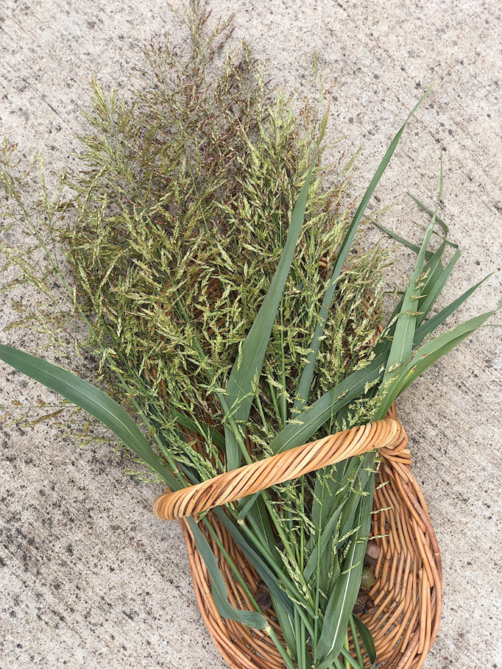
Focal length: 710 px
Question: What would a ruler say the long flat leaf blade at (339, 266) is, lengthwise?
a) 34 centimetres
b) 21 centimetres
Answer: a

